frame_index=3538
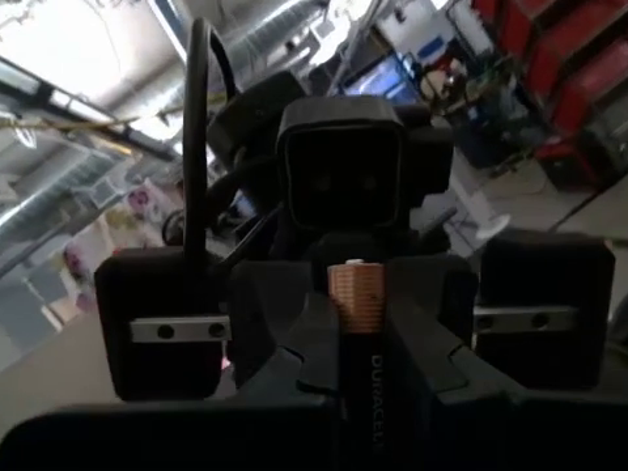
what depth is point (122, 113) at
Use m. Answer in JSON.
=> {"result_m": 3.98}
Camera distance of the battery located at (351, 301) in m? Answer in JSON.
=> {"result_m": 0.09}
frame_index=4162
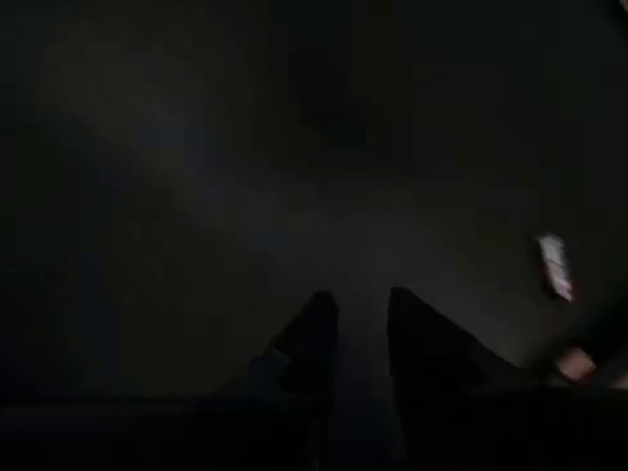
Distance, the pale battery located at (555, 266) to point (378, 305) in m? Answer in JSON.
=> {"result_m": 0.10}
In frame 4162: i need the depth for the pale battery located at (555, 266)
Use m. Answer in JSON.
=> {"result_m": 0.24}
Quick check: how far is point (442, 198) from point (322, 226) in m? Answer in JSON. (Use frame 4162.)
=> {"result_m": 0.07}
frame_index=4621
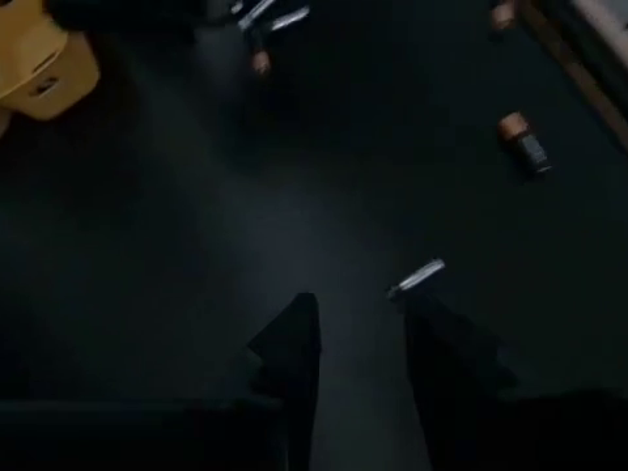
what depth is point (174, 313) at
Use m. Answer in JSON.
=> {"result_m": 0.35}
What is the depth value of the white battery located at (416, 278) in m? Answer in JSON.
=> {"result_m": 0.31}
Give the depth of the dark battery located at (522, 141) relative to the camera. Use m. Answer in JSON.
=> {"result_m": 0.31}
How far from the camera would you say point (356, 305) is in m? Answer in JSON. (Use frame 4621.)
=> {"result_m": 0.32}
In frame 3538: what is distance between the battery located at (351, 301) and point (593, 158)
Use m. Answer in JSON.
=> {"result_m": 3.21}
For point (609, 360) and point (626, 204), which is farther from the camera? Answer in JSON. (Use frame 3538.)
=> {"result": "point (626, 204)"}
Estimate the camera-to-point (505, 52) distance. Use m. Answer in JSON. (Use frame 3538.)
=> {"result_m": 3.30}
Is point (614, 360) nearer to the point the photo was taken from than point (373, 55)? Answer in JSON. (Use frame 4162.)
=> {"result": false}
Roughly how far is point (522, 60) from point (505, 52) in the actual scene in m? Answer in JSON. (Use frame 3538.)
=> {"result_m": 0.20}
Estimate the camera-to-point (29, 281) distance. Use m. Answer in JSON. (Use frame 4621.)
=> {"result_m": 0.40}
